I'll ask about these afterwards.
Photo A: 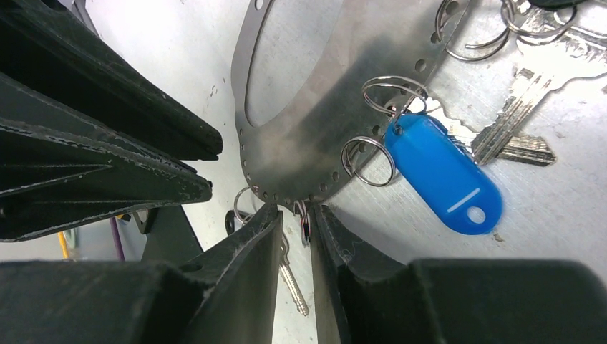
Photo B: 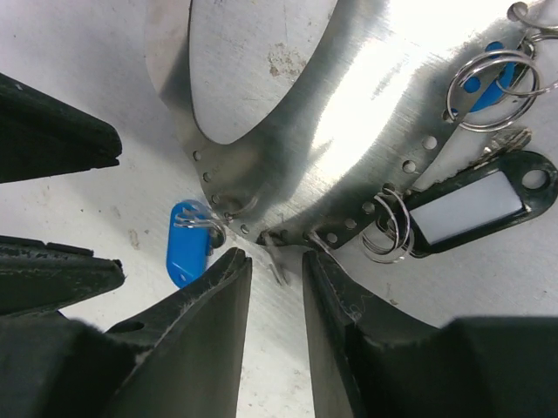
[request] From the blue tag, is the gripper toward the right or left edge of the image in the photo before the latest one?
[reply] left
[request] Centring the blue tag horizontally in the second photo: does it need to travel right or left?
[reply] right
